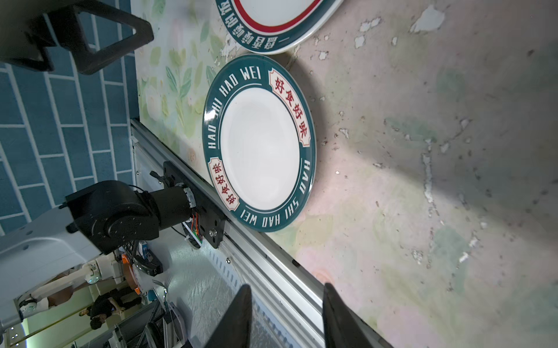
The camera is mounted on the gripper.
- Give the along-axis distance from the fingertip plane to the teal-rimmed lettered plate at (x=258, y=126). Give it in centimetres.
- About 16.8 cm.
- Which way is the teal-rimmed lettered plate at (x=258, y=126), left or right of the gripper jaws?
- Left.
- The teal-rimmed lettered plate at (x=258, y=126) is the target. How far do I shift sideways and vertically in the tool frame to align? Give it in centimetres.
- Left: 2.5 cm, up: 3.8 cm.
